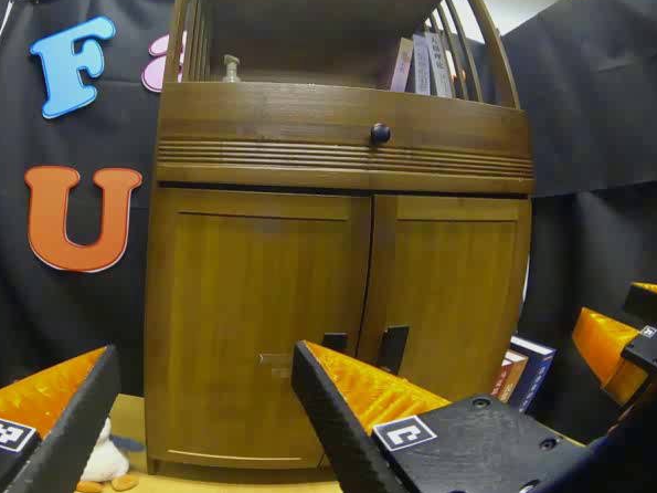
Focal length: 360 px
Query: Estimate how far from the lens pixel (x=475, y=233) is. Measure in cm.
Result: about 45.6 cm
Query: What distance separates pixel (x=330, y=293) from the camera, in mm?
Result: about 430 mm
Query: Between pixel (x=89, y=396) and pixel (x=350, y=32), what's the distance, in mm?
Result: about 953 mm
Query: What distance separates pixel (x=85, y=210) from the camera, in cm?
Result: about 66.6 cm
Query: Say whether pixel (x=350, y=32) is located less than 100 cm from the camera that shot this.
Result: yes
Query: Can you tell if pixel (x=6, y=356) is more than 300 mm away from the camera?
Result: yes
